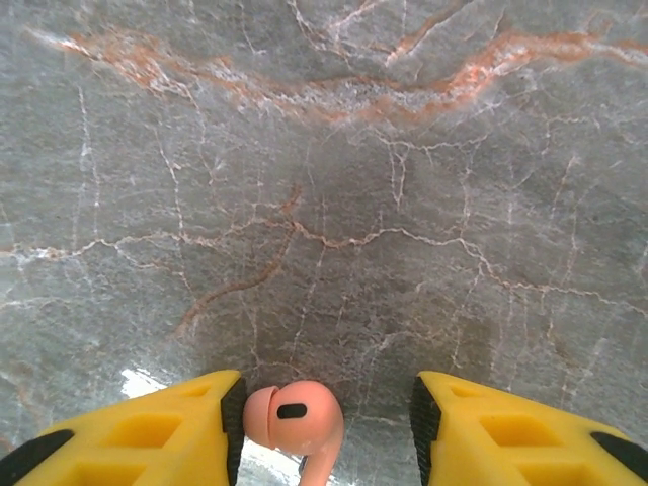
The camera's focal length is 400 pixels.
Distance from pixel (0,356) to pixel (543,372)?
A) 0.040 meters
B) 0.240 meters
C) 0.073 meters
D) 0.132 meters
D
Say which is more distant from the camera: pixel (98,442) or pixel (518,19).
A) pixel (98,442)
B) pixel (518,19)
B
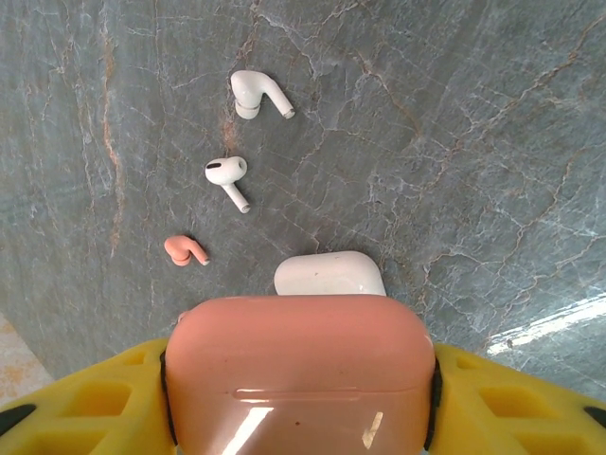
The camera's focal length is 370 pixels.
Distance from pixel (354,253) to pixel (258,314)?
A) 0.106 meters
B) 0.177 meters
A
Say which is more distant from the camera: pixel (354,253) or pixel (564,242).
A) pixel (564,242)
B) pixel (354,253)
B
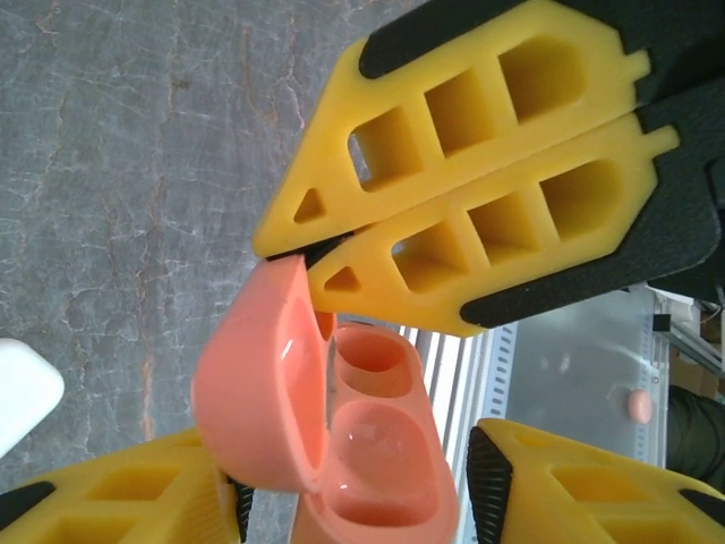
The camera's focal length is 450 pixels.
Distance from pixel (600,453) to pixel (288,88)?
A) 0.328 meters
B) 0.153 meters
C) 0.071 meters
A
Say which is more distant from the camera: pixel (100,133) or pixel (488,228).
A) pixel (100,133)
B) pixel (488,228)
A
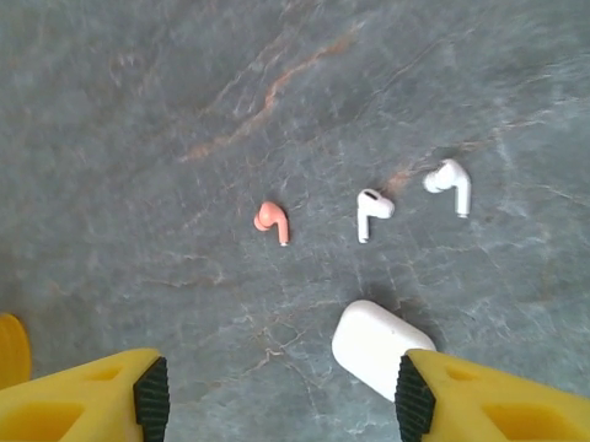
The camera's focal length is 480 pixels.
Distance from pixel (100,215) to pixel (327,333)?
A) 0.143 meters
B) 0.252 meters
B
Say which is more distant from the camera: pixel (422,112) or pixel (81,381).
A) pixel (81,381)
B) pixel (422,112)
B
